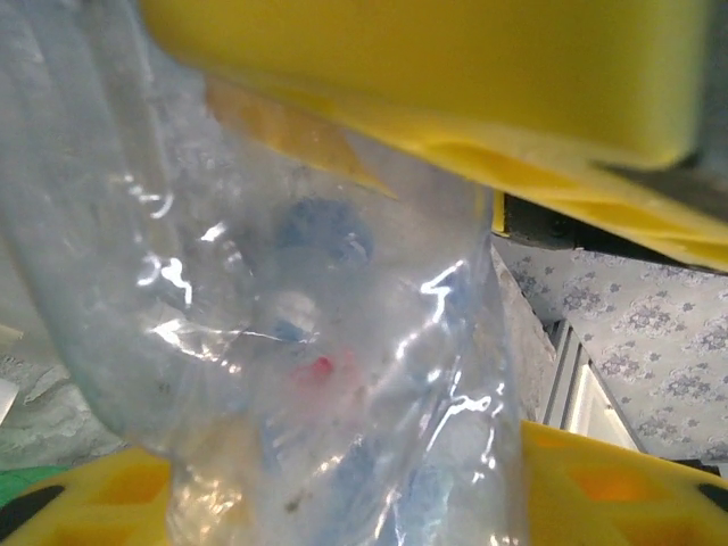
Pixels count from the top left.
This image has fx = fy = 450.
- Which is the far one, pixel [562, 373] or pixel [97, 451]?
- Pixel [562, 373]
- Say the depth of pixel [578, 334].
- 0.647 m
- From where this photo was taken, how far away is pixel [547, 313]?
- 0.655 m
